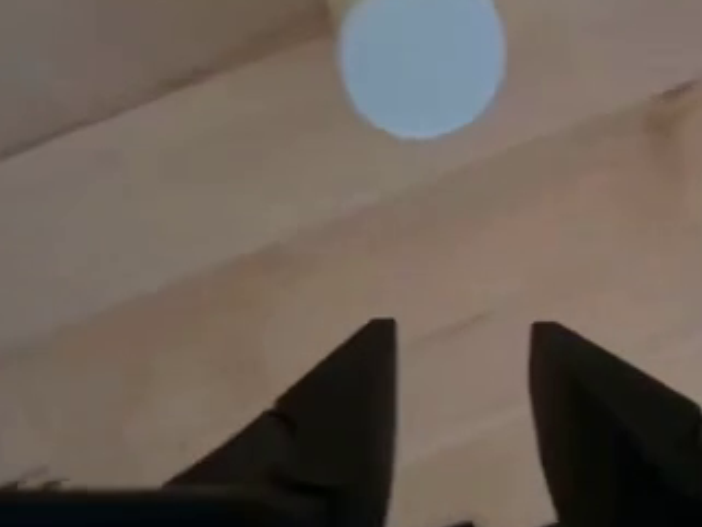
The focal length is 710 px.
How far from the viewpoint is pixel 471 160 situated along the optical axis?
0.20 meters

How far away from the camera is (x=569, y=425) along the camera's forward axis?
85mm

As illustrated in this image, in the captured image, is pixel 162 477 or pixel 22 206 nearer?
pixel 22 206

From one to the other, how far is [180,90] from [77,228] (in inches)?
1.87

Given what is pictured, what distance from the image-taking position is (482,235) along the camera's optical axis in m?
0.21

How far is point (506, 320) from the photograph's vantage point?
0.23 m

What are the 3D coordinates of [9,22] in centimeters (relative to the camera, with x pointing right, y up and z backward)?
(-7.7, 5.5, -16.4)

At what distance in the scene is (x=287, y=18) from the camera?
170mm

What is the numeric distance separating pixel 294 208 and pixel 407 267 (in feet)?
0.13

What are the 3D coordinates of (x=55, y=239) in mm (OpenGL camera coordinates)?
(-78, 7, -193)

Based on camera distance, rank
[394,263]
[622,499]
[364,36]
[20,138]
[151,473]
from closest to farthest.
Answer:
[622,499], [364,36], [20,138], [394,263], [151,473]

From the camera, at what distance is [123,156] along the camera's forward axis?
18.4cm

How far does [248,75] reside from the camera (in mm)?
176

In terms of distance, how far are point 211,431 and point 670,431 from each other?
188mm

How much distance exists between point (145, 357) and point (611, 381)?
6.49 inches

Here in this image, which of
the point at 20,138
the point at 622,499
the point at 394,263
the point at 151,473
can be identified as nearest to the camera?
the point at 622,499

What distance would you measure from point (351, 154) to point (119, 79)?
0.06 meters

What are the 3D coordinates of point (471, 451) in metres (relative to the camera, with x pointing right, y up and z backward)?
(0.044, -0.068, -0.257)

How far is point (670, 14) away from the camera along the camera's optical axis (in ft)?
0.59

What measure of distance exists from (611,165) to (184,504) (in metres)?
0.19

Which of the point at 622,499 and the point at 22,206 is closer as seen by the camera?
the point at 622,499

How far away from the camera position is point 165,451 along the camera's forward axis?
0.24 meters
